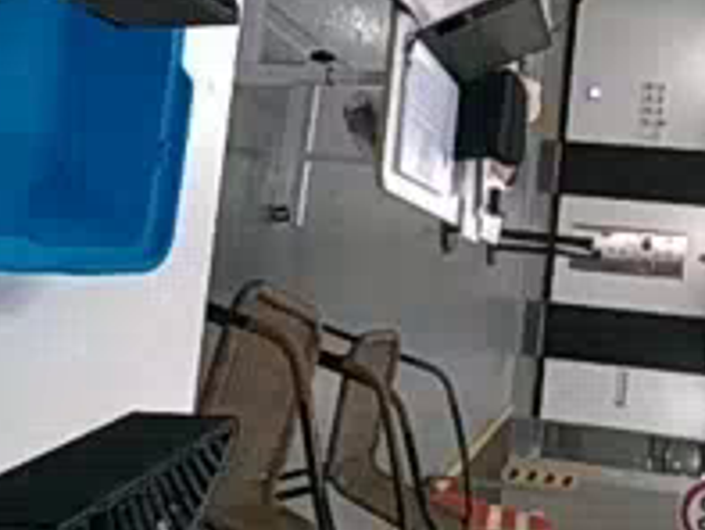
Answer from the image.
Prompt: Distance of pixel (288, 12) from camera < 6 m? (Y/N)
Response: Y

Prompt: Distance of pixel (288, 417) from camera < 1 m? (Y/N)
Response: N

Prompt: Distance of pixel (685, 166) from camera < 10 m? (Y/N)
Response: Y

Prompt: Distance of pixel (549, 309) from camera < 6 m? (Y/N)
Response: N

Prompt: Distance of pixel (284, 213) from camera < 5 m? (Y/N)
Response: Y

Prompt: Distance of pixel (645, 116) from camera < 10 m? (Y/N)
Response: Y

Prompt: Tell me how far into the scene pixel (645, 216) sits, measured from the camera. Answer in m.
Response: Roughly 8.07 m from the viewpoint.

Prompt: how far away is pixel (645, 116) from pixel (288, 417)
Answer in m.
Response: Around 7.18 m.

